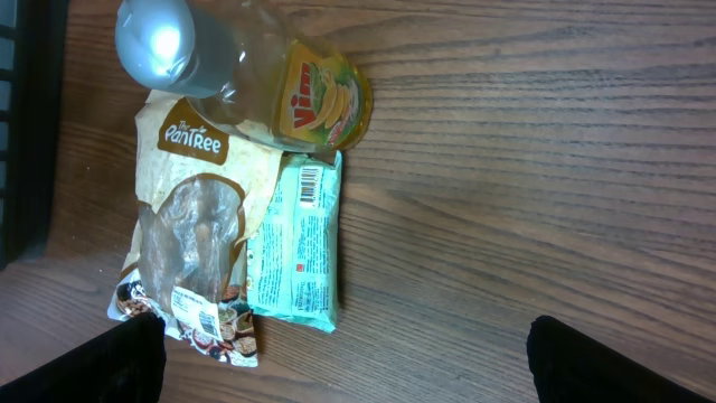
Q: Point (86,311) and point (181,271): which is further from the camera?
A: Point (86,311).
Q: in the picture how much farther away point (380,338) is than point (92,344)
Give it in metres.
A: ~0.197 metres.
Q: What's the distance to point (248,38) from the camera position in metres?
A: ~0.136 metres.
